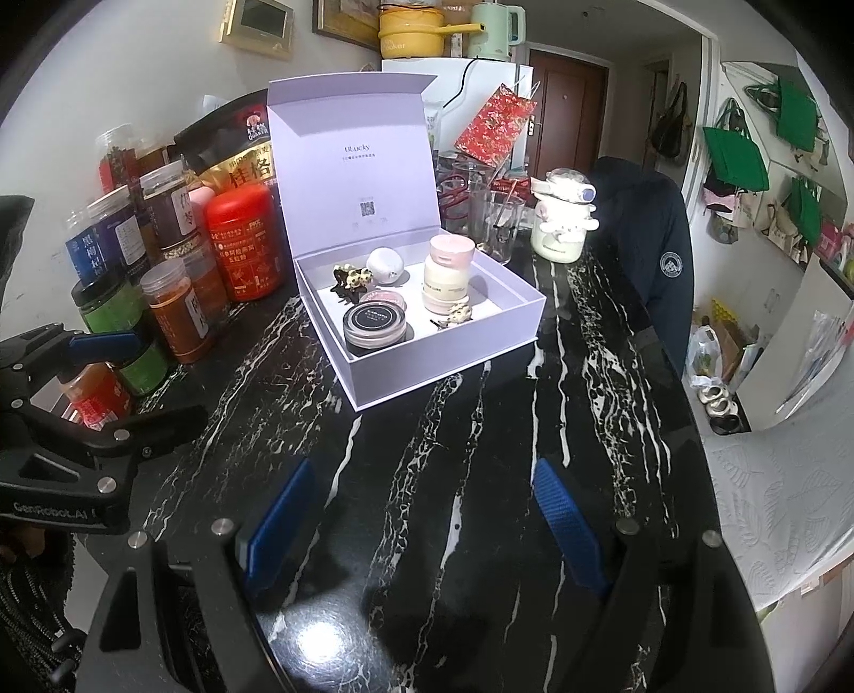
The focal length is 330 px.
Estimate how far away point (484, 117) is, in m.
0.699
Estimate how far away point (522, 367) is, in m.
0.340
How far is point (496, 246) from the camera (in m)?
0.469
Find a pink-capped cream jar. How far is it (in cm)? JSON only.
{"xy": [449, 260], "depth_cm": 34.0}
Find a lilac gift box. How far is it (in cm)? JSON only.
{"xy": [351, 147], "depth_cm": 35.9}
